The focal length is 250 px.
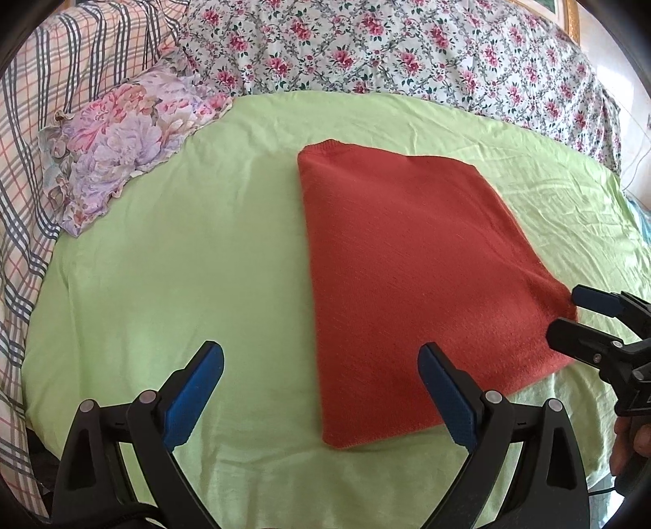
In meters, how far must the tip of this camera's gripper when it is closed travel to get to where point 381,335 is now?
0.043

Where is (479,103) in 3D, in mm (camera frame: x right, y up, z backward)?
(369, 396, -395)

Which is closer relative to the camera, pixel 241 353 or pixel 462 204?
pixel 241 353

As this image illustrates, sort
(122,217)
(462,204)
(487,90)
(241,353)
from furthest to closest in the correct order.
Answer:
(487,90), (122,217), (462,204), (241,353)

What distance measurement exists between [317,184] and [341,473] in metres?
0.246

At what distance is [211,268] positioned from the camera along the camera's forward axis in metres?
0.230

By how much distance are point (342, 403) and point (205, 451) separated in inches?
4.06

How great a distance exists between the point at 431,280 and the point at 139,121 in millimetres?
543

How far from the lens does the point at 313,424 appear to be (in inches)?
5.65

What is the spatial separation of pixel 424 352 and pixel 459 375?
0.025 metres

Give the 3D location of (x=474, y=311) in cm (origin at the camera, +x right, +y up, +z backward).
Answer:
(11.1, -2.7, -15.7)

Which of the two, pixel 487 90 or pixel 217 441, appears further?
pixel 487 90

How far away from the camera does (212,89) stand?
45.5cm

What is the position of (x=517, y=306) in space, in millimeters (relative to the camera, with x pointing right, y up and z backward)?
(160, -26, -158)

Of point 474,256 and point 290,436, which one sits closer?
point 290,436

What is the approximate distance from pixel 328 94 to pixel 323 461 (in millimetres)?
589

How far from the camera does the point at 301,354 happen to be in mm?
176

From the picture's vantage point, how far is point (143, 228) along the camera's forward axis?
0.896ft

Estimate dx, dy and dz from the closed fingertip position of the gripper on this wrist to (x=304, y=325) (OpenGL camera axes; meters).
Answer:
(-0.012, -0.005, -0.061)

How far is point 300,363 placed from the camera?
17.2 centimetres

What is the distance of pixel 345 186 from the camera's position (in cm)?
23.7

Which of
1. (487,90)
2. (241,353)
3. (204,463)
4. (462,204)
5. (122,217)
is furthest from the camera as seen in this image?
(487,90)

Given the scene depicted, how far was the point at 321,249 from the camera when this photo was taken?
0.192 metres

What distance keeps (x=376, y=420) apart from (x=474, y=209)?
8.87 inches

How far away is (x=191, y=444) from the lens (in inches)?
5.10

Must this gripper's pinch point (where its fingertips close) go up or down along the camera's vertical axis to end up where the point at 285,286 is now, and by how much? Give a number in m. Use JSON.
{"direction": "up", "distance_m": 0.024}

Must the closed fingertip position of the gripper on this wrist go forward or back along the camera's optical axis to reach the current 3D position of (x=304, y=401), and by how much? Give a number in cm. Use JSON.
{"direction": "forward", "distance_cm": 2.4}
